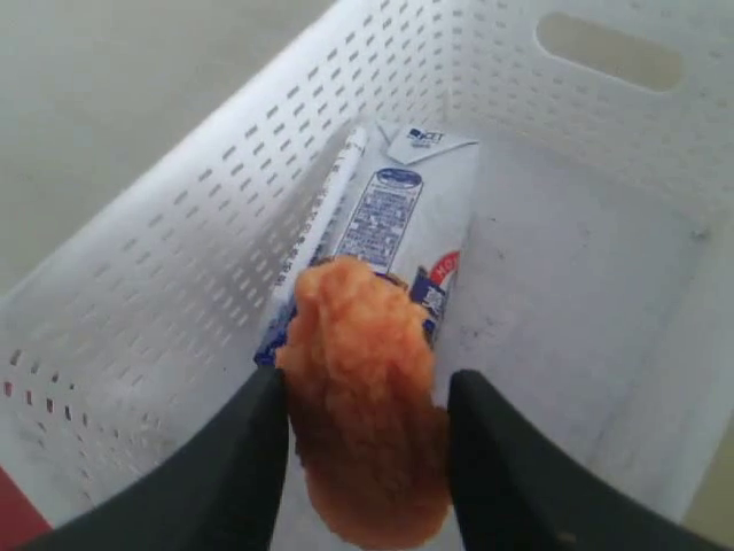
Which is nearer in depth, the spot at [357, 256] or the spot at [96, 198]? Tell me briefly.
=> The spot at [357, 256] is closest.
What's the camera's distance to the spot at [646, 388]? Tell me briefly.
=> It's 20 centimetres away.
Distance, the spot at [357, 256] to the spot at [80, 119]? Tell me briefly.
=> 22 centimetres
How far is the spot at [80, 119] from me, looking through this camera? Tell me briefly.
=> That's 31 centimetres.
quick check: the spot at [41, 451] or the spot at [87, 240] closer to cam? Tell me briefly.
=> The closer one is the spot at [41, 451].
